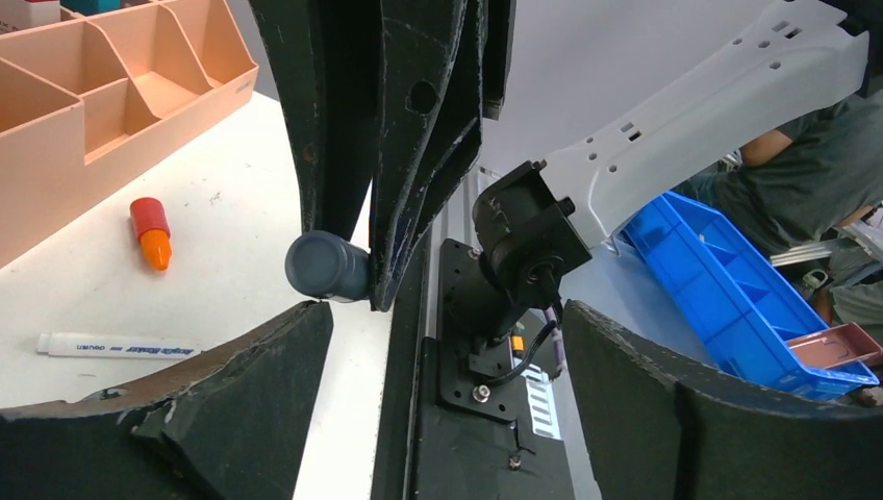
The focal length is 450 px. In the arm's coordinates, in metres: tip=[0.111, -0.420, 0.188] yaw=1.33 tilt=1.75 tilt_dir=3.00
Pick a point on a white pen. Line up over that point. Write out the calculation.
White pen: pixel (56, 344)
Where the gripper would land: below the picture
Gap right in the picture ≈ -0.143 m
Gap up in the picture ≈ 0.050 m
Picture right, in the arm's axes = (cos(yaw), sin(yaw)) = (cos(1.33), sin(1.33)) = (0.238, 0.971)
Picture up, in the arm's axes = (-sin(yaw), cos(yaw)) = (-0.971, 0.238)
Move = gap right · picture right + gap up · picture up = -0.143 · (0.238, 0.971) + 0.050 · (-0.971, 0.238) = (-0.083, -0.127) m
Target = tip + move = (0.111, -0.420) + (-0.083, -0.127) = (0.028, -0.547) m
Length of the move = √((-0.083)² + (-0.127)²) = 0.152 m
Lined up before the move (within 0.02 m)? 0.152 ≥ 0.02, so no
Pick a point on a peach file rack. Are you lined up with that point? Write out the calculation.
Peach file rack: pixel (124, 78)
Where the gripper would land: below the picture
Gap right in the picture ≈ -0.210 m
Gap up in the picture ≈ 0.229 m
Picture right, in the arm's axes = (cos(yaw), sin(yaw)) = (cos(1.33), sin(1.33)) = (0.238, 0.971)
Picture up, in the arm's axes = (-sin(yaw), cos(yaw)) = (-0.971, 0.238)
Move = gap right · picture right + gap up · picture up = -0.210 · (0.238, 0.971) + 0.229 · (-0.971, 0.238) = (-0.272, -0.149) m
Target = tip + move = (0.111, -0.420) + (-0.272, -0.149) = (-0.161, -0.569) m
Length of the move = √((-0.272)² + (-0.149)²) = 0.310 m
Lined up (within 0.02 m)? 0.310 ≥ 0.02, so no
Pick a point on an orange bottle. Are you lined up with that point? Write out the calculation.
Orange bottle: pixel (145, 208)
Where the gripper would land: below the picture
Gap right in the picture ≈ -0.154 m
Gap up in the picture ≈ 0.156 m
Picture right, in the arm's axes = (cos(yaw), sin(yaw)) = (cos(1.33), sin(1.33)) = (0.238, 0.971)
Picture up, in the arm's axes = (-sin(yaw), cos(yaw)) = (-0.971, 0.238)
Move = gap right · picture right + gap up · picture up = -0.154 · (0.238, 0.971) + 0.156 · (-0.971, 0.238) = (-0.188, -0.112) m
Target = tip + move = (0.111, -0.420) + (-0.188, -0.112) = (-0.077, -0.532) m
Length of the move = √((-0.188)² + (-0.112)²) = 0.219 m
Lined up (within 0.02 m)? 0.219 ≥ 0.02, so no
